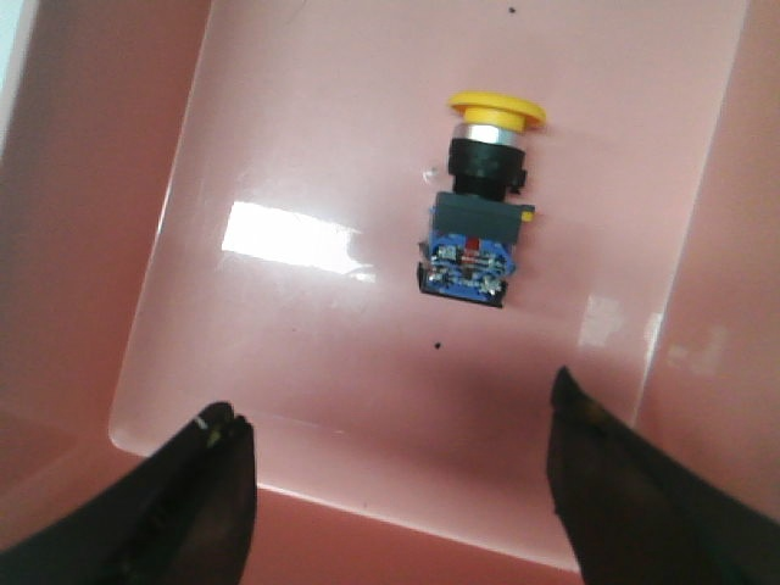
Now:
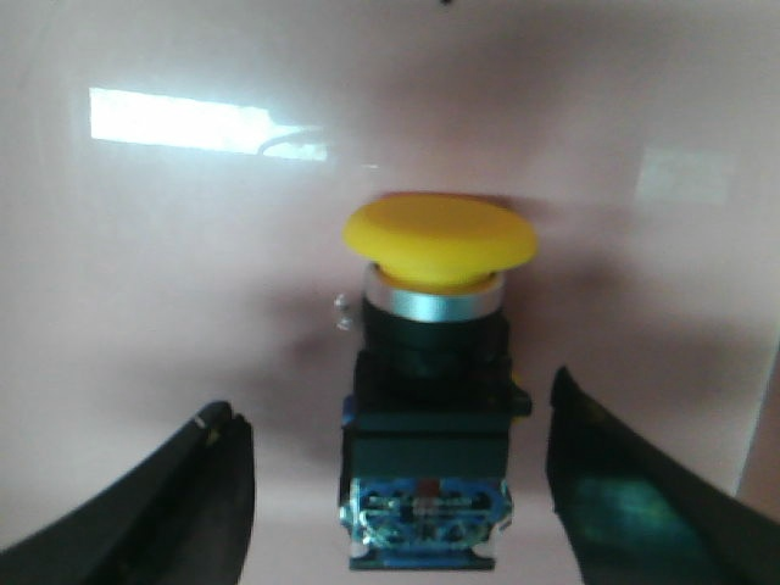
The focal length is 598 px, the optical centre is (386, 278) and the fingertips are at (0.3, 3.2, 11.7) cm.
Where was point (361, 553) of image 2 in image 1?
[428, 282]
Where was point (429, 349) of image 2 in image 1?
[486, 158]
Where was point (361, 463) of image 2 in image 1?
[439, 222]
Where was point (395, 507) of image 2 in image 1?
[452, 254]
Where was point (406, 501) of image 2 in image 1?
[459, 251]
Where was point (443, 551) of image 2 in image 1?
[474, 289]
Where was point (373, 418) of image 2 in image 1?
[450, 197]
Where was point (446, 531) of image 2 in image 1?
[478, 277]
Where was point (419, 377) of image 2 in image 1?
[477, 176]
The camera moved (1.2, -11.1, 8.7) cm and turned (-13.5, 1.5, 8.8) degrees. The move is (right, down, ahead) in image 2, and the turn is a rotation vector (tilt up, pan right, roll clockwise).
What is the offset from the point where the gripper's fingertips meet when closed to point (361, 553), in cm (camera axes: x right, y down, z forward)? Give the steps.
Same point in image 1: (428, 282)
Lens distortion: small
Corrected for the turn = (428, 282) rotated by (13.5, -1.5, -8.8) degrees = (402, 134)
Disparity in y = 134 - 553 = -419 px
Pixels from centre = 134 - 278 = -144 px
Depth = (focal length * move down - pixels from centre * move ahead) / disparity = (598 * (-11.1) - (-144) * 8.7) / (-419) = (-6637.8 - (-1252.8)) / (-419) = -5385 / (-419) = 12.9 cm
Right of the camera = (x - centre x) * depth / focal length = (361 - 386) * 12.9 / 598 = -0.5 cm
Down from the camera = (y - centre y) * depth / focal length = (553 - 278) * 12.9 / 598 = 5.9 cm
From the fingertips = (right, down, depth) - fingertips = (-0.5, 5.9, 12.9) - (0.3, 3.2, 11.7) = (-0.8, 2.7, 1.2) cm
Between the fingers? no
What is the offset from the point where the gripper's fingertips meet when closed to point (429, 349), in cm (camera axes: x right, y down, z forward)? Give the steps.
Same point in image 1: (486, 158)
Lens distortion: small
Corrected for the turn = (486, 158) rotated by (13.5, -1.5, -8.8) degrees = (445, -12)
Disparity in y = -12 - 349 = -361 px
Pixels from centre = -12 - 278 = -290 px
Depth = (focal length * move down - pixels from centre * move ahead) / disparity = (598 * (-11.1) - (-290) * 8.7) / (-361) = (-6637.8 - (-2523)) / (-361) = -4114.8 / (-361) = 11.4 cm
Right of the camera = (x - centre x) * depth / focal length = (429 - 386) * 11.4 / 598 = 0.8 cm
Down from the camera = (y - centre y) * depth / focal length = (349 - 278) * 11.4 / 598 = 1.4 cm
From the fingertips = (right, down, depth) - fingertips = (0.8, 1.4, 11.4) - (0.3, 3.2, 11.7) = (0.5, -1.8, -0.3) cm
Between the fingers? no
